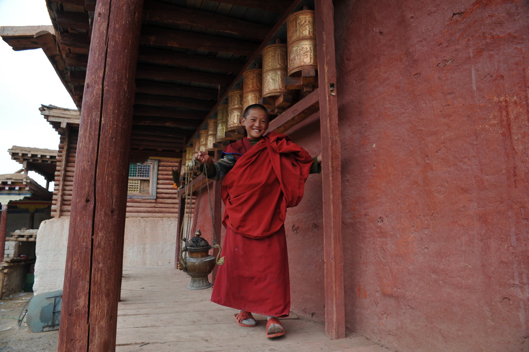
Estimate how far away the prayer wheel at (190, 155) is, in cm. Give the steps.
Endpoints: (188, 147), (187, 164)
Actual span: about 39.6 cm
Span in the image = sqrt((188 - 187)^2 + (164 - 147)^2) = 17 px
Focal length: about 340 px
Depth = focal length * actual span / span in the image = 340 * 39.6 / 17 = 792.0 cm
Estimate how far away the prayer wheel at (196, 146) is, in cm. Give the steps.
Endpoints: (196, 138), (195, 156)
Actual span: about 35.6 cm
Span in the image = sqrt((196 - 195)^2 + (156 - 138)^2) = 18 px
Depth = focal length * actual span / span in the image = 340 * 35.6 / 18 = 672.4 cm
